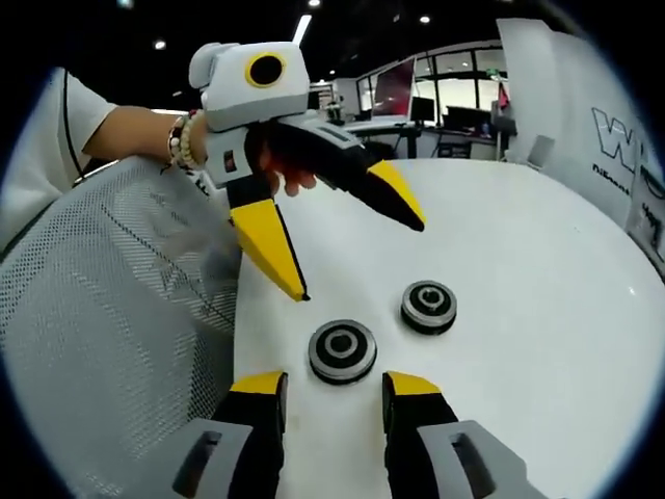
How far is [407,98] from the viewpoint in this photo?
0.483m

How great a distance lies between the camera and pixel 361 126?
563mm

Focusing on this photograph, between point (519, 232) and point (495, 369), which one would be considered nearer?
point (495, 369)

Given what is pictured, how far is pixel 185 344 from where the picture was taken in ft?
0.463

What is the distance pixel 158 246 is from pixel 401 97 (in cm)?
71.9

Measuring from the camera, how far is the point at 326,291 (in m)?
0.192

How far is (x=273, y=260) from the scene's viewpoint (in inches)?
3.79

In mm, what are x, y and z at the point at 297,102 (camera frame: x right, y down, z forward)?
(-27, -118, 126)

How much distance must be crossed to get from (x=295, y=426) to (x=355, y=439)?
36 mm

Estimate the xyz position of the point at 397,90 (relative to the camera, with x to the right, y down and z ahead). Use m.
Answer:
(0.202, -0.567, 0.528)

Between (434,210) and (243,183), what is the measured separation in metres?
0.280

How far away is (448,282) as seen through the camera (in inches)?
7.30

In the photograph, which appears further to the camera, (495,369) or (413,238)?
(413,238)

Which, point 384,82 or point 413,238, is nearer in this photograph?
point 413,238

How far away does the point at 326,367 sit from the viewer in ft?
0.389

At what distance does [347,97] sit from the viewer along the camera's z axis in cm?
407.1

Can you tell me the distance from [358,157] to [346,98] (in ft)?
18.193

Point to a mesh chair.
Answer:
(115, 313)
